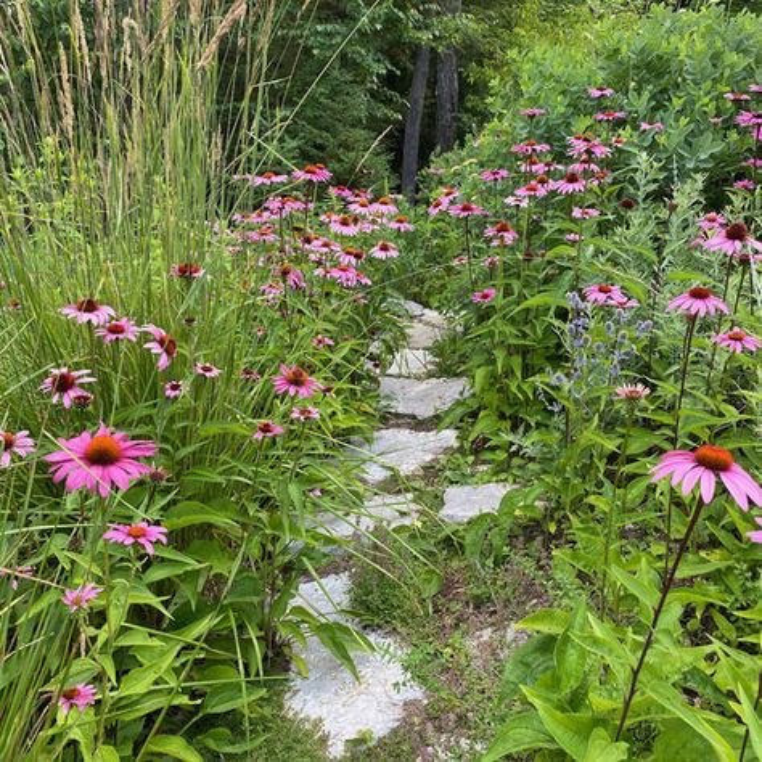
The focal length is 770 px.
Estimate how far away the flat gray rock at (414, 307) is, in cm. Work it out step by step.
Endpoints: (401, 302), (424, 312)
Real size ~ 14.7 cm
Size in the image = sqrt((424 - 401)**2 + (312 - 302)**2) = 25 px
Depth = focal length * real size / size in the image = 770 * 14.7 / 25 = 452.8 cm
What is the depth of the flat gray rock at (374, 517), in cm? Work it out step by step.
Endpoints: (317, 529), (417, 504)
Real size ~ 32.0 cm
Size in the image = sqrt((417 - 317)**2 + (529 - 504)**2) = 103 px
Depth = focal length * real size / size in the image = 770 * 32.0 / 103 = 239.2 cm
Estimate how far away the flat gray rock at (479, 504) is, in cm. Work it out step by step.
Endpoints: (443, 494), (511, 489)
Real size ~ 21.1 cm
Size in the image = sqrt((511 - 443)**2 + (494 - 489)**2) = 68 px
Depth = focal length * real size / size in the image = 770 * 21.1 / 68 = 238.9 cm
